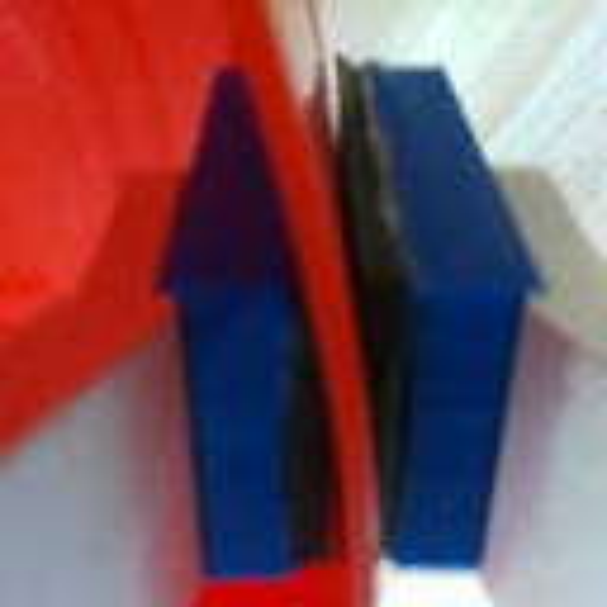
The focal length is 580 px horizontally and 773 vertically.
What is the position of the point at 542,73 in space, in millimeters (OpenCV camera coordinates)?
(60, -43, 149)

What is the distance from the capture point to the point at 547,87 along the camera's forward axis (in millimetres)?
150

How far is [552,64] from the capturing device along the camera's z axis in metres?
0.148

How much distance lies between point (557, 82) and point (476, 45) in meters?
0.022

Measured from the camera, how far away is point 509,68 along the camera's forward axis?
149mm

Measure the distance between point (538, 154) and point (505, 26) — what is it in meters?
0.027

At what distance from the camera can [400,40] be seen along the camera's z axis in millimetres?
149

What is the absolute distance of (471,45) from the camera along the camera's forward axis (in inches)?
5.82

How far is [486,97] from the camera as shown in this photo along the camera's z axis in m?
0.151

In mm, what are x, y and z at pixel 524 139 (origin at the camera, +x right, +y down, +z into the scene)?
(57, -32, 154)

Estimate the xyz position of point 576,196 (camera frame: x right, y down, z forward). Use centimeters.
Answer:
(7.4, -2.1, 16.0)

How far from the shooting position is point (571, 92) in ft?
0.492

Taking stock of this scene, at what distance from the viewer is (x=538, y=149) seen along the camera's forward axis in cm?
15.5

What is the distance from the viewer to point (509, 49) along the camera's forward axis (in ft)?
0.483
